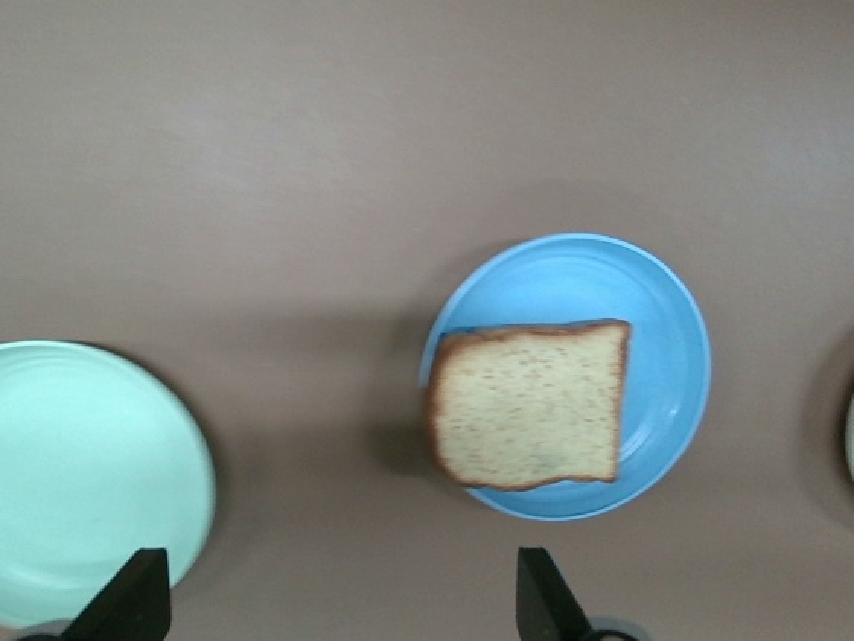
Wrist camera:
Lining up the fingers on the blue plate at (659, 347) means moving them 20.5 centimeters right and 3.3 centimeters up.
To center on the bread at (530, 404), the arm must translate right.
The remaining forward travel before the fingers are even with the bread at (530, 404) is 22.6 centimeters.
